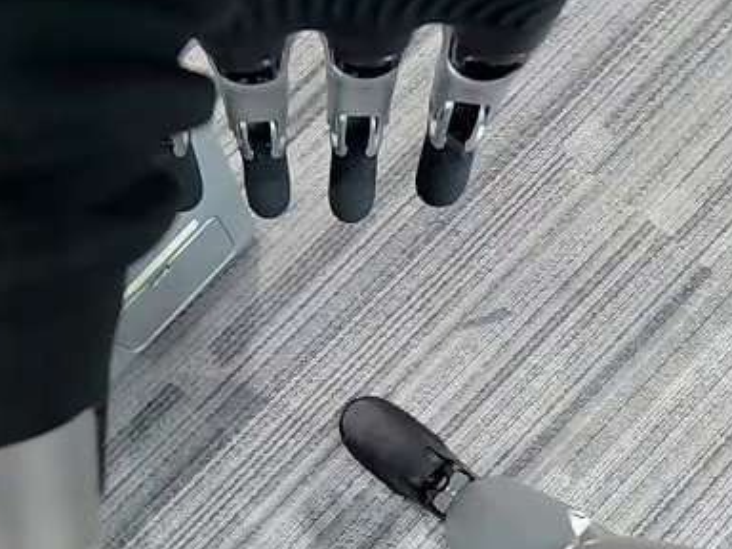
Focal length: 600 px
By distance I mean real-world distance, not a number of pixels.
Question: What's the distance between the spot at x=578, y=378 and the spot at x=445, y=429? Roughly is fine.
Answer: 5in

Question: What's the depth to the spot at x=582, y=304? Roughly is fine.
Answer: 24in

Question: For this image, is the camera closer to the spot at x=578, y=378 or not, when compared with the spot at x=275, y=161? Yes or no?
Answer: no

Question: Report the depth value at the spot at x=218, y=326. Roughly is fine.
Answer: 23in

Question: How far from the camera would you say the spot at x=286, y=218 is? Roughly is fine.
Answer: 24in

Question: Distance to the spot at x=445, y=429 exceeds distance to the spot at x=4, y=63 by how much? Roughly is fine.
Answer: 21in

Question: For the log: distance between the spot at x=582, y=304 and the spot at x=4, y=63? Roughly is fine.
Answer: 24in

